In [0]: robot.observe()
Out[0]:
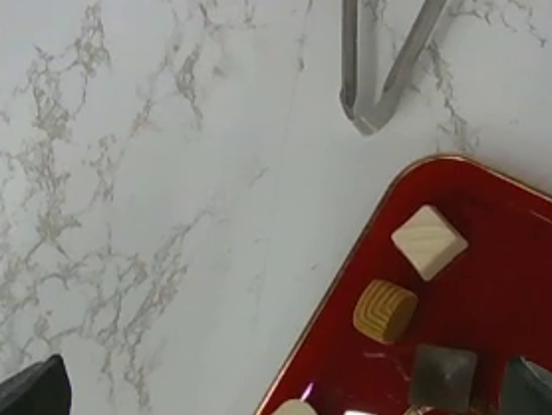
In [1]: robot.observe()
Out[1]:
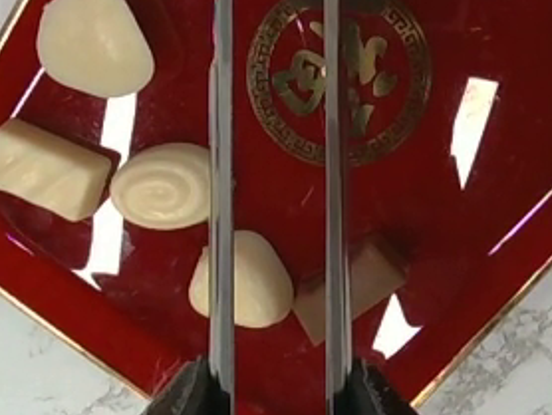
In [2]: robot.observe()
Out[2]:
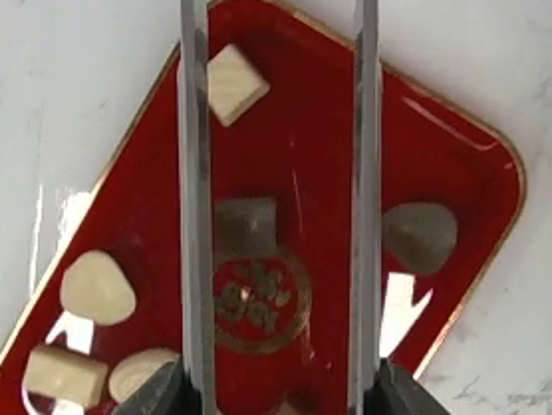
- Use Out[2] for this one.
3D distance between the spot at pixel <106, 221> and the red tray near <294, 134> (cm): 10
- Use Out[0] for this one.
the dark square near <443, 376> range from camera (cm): 33
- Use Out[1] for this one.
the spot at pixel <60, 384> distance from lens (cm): 28
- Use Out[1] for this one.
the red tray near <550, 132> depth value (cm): 23
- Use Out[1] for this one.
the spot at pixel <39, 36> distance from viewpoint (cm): 23
